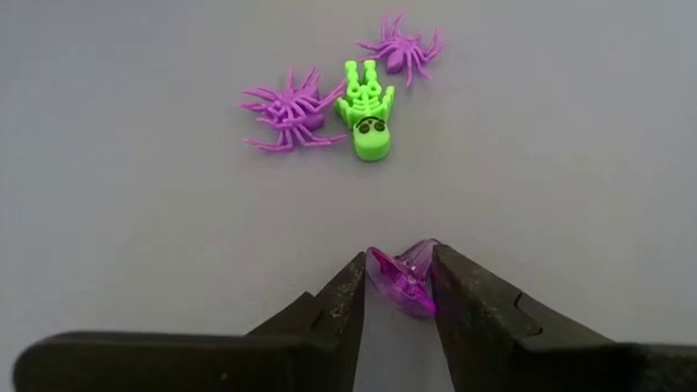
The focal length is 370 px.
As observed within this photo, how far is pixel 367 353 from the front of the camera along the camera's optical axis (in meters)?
0.099

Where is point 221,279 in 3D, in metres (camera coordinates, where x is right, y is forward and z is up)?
(-0.036, 0.105, -0.024)

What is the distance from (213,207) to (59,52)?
88 millimetres

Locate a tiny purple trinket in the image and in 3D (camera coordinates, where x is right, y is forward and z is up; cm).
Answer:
(400,282), at (1.4, 10.0, -2.4)

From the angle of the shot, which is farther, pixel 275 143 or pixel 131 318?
pixel 275 143

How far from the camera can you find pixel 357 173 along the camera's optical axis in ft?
0.390

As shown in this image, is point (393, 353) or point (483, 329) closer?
point (483, 329)

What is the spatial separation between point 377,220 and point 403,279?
0.021 meters

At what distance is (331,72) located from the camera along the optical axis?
0.135 meters

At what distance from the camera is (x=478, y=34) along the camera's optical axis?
5.64 inches

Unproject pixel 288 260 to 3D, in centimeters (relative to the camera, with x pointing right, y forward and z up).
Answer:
(-1.7, 10.8, -1.9)

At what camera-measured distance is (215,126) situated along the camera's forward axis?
4.90 inches

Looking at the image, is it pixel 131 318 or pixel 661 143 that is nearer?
pixel 131 318

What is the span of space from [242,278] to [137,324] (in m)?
0.030

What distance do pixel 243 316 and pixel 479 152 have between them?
8.9cm

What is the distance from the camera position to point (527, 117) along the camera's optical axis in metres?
0.129

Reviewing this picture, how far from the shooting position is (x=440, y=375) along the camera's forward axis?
0.317 ft

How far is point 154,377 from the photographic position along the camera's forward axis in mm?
36
